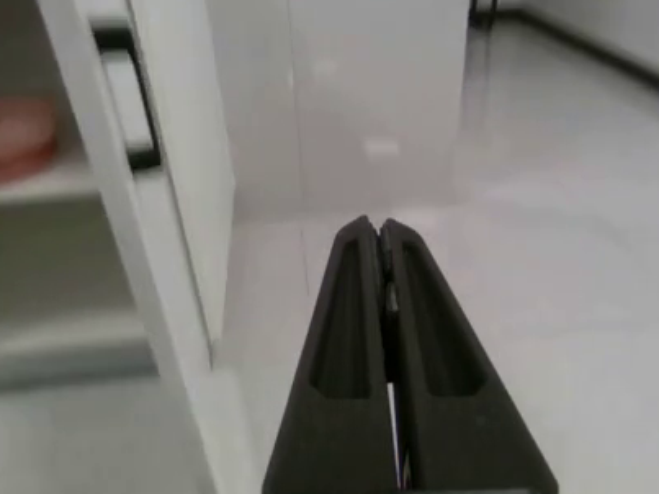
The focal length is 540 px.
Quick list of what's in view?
Black gripper jaws, a white cabinet with a black handle, a reddish round item on a shelf, white panels and a pale floor.

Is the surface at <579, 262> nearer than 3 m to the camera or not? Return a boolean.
true

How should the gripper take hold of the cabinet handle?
Open the jaws, then close them around the bar.

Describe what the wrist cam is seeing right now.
The black gripper jaws are closed, or nearly so, in front of a pale, glossy floor. On the left is a white cabinet with a black handle, open enough to show a reddish item on a shelf. The image is fairly blurry, and white panels stand in the background.

